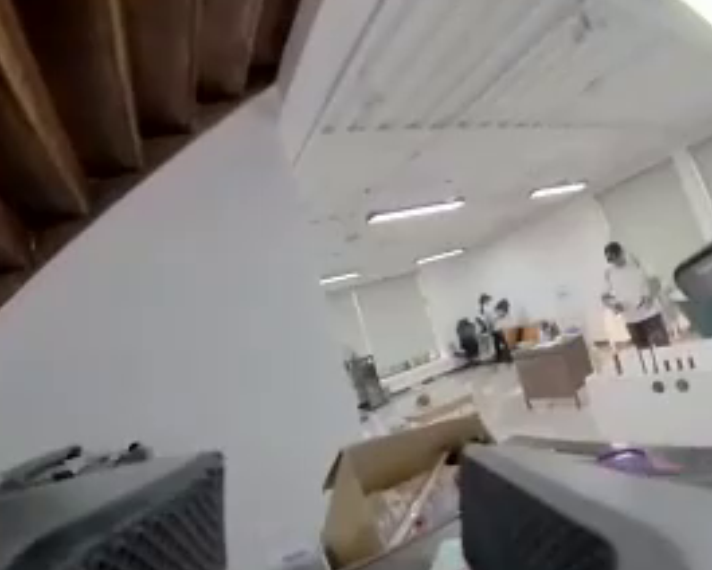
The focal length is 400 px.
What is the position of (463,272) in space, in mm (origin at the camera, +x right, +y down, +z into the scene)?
(1857, -200, 6895)

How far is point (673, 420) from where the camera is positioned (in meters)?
2.637

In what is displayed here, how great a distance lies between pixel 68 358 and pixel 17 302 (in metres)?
0.280

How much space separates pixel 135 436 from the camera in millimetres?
1277

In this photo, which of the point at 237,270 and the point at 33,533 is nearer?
the point at 33,533

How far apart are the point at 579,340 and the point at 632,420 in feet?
4.549

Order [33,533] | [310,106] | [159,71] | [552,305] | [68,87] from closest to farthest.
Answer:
[33,533] < [68,87] < [159,71] < [310,106] < [552,305]

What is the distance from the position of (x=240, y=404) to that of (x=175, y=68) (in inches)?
47.81

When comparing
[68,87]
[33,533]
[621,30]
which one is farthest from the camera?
[621,30]

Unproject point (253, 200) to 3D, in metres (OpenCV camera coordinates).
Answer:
(-0.430, -0.357, 1.648)

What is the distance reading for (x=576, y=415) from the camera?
3.929 meters

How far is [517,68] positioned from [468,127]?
753mm

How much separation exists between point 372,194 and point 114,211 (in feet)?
9.170

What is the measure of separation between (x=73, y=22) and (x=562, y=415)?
4873 millimetres

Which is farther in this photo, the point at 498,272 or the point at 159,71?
the point at 498,272

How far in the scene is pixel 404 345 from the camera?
6738mm

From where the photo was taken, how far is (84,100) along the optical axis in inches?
36.71

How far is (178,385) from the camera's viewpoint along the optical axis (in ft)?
4.521

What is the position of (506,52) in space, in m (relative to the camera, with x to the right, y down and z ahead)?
(0.925, -1.389, 2.155)

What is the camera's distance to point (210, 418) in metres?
1.407

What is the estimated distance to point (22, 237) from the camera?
1125 mm

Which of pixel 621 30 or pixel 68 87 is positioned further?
pixel 621 30

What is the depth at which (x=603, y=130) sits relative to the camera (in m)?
3.739
